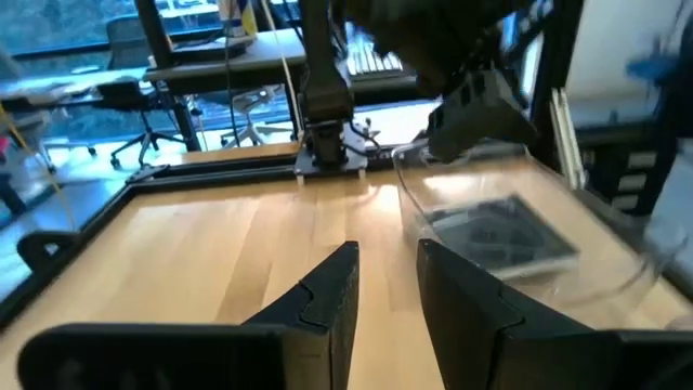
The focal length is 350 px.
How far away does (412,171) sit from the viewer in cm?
62.0

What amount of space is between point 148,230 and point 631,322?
62.5 cm

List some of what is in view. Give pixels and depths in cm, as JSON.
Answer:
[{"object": "dark jewel cases", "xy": [500, 230], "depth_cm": 45.7}]

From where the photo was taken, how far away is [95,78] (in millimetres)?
1865

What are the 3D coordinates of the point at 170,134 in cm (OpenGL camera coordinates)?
(-158.3, 56.2, -308.3)

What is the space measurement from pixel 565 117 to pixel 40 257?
0.80 metres

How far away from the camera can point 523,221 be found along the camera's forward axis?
1.539 ft

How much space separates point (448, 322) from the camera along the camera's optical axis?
0.262 feet

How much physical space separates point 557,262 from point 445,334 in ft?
1.27

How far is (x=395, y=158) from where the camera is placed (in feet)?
2.04

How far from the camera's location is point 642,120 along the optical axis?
0.62 meters

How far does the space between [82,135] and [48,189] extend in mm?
756

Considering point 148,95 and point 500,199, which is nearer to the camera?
point 500,199

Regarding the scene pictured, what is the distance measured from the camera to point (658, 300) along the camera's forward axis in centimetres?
35.1

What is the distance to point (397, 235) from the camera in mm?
479

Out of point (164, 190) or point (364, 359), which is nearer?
point (364, 359)

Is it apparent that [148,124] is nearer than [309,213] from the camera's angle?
No

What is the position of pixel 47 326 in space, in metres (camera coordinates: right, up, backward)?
(-0.345, -0.146, -0.396)
